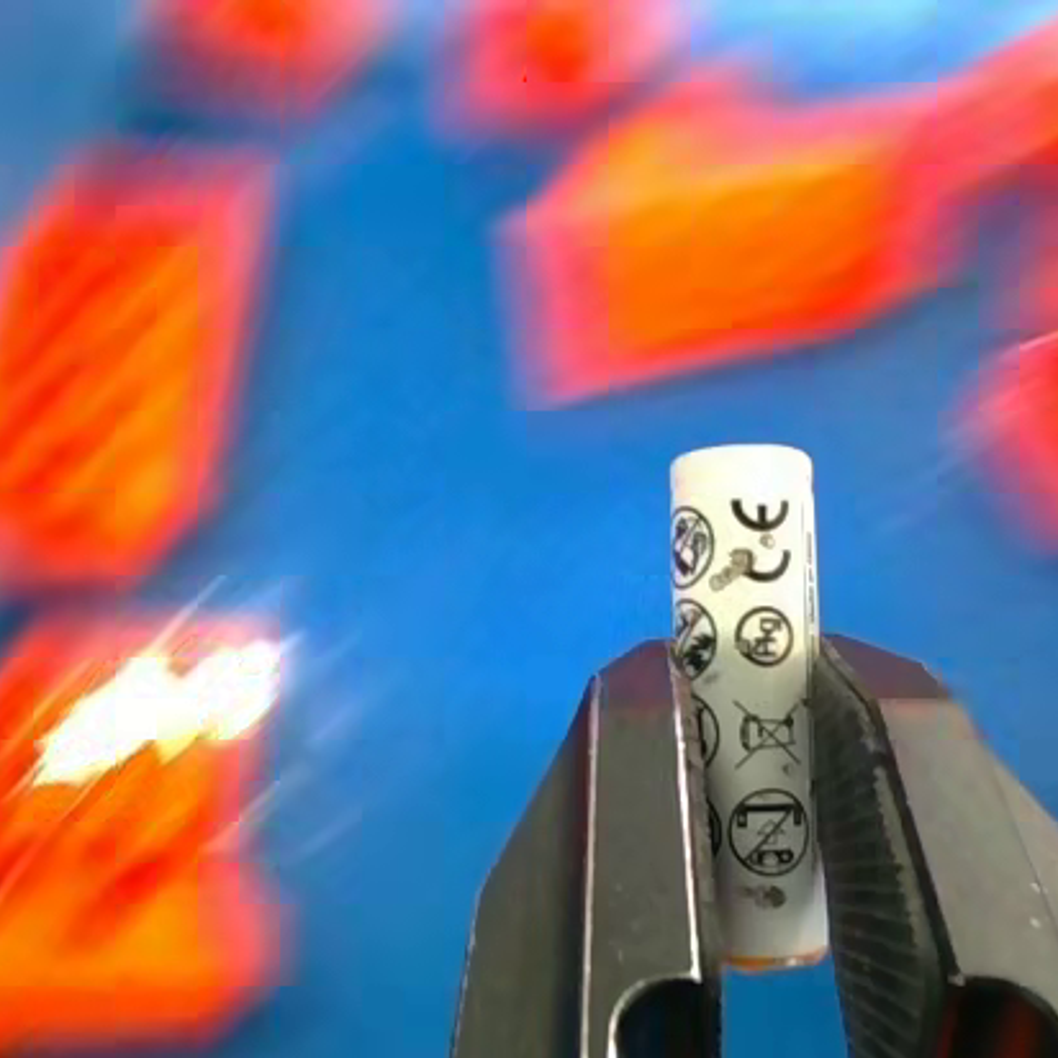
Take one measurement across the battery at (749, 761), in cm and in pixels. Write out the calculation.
Actual span ≈ 4.7 cm
Edge pixels: (740, 445), (756, 963)
Span in pixels = √((756 − 740)² + (963 − 445)²) = 518 px
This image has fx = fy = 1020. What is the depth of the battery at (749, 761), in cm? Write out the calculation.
Depth = focal length × actual span / span in pixels = 1020 × 4.7 / 518 = 9.3 cm
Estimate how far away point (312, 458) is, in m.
0.152
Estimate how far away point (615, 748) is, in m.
0.075
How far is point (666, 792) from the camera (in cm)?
7.0
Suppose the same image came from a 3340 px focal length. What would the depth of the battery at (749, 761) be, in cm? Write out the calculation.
Depth = focal length × actual span / span in pixels = 3340 × 4.7 / 518 = 30.3 cm
